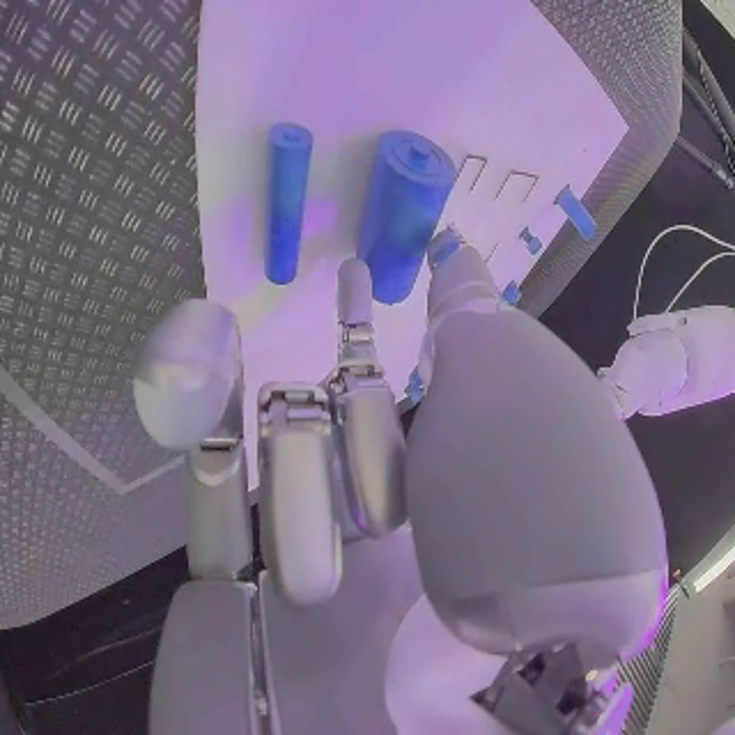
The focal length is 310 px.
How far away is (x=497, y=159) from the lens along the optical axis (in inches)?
5.46

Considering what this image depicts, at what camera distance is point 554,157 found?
0.187 meters

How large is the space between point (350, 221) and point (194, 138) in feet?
0.249

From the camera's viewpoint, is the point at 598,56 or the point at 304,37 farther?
the point at 598,56

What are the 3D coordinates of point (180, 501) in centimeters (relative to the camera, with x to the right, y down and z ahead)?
(-18.0, 10.2, 26.1)

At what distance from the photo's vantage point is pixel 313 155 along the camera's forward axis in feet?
0.340

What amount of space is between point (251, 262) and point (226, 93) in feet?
0.195

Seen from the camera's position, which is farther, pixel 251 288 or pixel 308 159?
pixel 251 288

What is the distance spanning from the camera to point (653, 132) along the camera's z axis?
261mm

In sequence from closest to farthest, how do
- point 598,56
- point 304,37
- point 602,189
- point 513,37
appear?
point 304,37 → point 513,37 → point 598,56 → point 602,189

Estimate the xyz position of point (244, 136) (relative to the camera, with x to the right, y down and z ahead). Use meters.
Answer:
(-0.041, -0.058, 0.085)

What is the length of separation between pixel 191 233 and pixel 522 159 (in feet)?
0.644

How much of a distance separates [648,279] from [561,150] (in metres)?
0.627

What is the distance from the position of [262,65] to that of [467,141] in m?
0.107

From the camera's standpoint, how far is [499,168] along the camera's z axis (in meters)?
0.144

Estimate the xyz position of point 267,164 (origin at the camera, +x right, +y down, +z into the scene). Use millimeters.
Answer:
(-37, -56, 98)

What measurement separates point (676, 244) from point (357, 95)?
81.1 cm

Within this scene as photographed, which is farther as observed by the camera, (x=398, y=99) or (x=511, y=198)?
(x=511, y=198)

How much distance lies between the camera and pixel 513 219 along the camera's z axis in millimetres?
216

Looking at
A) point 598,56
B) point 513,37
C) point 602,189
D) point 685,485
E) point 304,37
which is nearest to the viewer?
point 304,37

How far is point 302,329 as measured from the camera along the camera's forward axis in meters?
0.180

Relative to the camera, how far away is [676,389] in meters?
0.263

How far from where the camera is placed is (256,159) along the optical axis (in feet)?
0.306
